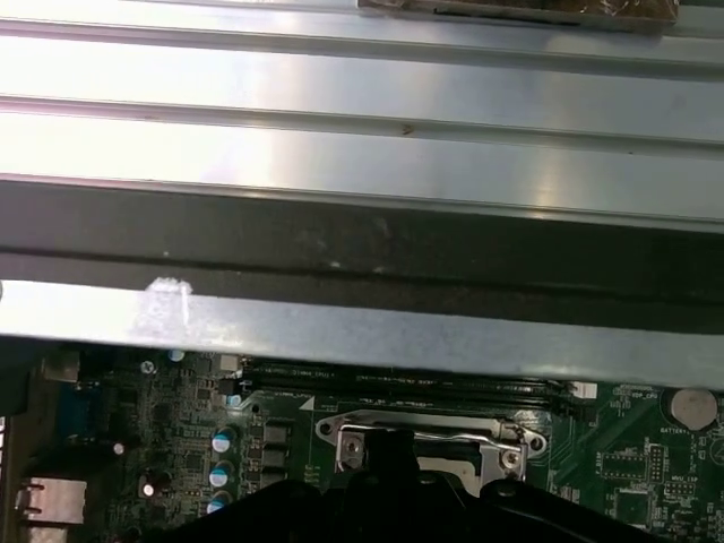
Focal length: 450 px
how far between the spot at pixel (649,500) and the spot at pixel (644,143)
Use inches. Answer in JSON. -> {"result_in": 7}
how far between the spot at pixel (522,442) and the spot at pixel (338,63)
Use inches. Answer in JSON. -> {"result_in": 8}
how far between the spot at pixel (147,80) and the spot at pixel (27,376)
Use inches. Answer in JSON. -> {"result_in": 6}
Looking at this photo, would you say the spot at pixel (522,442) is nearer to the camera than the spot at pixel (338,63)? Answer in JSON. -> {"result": true}
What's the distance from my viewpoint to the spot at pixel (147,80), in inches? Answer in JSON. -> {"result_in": 9}
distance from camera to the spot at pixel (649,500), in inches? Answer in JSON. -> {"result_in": 8}
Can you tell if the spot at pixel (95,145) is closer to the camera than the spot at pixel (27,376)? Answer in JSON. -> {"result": false}
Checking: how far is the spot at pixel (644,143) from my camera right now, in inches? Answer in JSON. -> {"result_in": 9}
